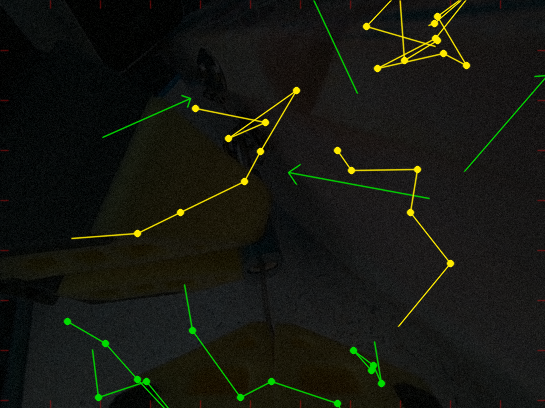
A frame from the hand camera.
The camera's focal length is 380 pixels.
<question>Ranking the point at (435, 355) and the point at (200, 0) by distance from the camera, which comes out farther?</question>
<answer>the point at (200, 0)</answer>
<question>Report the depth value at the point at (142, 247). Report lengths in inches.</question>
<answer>3.4 in</answer>
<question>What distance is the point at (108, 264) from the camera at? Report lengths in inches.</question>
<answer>3.5 in</answer>
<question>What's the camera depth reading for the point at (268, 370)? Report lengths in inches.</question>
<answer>2.7 in</answer>
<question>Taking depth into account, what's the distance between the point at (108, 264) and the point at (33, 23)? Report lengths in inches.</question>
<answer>4.0 in</answer>
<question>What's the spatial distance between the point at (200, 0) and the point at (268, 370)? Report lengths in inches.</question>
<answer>27.7 in</answer>
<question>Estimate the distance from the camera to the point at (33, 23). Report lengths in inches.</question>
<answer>5.2 in</answer>
